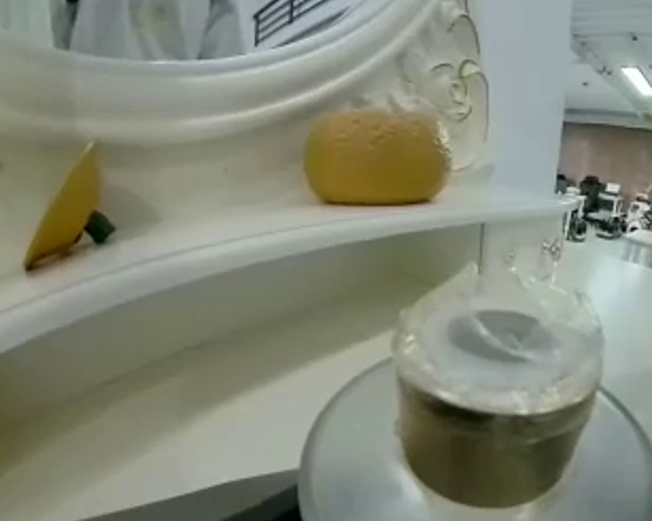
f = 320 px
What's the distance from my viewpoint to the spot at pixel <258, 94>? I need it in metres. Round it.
Estimated at 0.23 metres.
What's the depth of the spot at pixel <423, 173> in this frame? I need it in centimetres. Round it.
20 centimetres or so.
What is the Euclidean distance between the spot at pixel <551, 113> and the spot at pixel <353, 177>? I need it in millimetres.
It's about 545 millimetres.
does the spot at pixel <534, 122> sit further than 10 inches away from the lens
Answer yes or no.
yes
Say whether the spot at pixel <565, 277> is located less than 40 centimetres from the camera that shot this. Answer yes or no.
yes
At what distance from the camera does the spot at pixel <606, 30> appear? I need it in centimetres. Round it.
It's roughly 230 centimetres from the lens.
